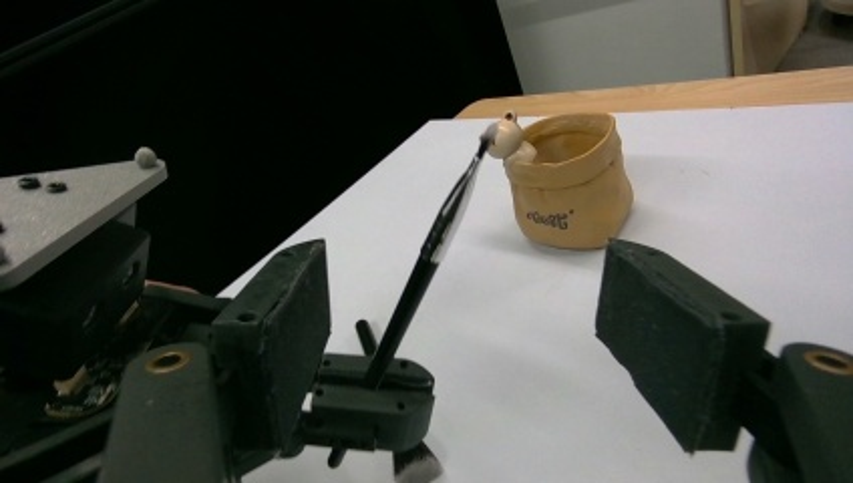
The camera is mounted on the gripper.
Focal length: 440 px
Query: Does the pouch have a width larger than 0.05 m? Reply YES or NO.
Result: YES.
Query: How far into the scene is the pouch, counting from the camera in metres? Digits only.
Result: 0.282
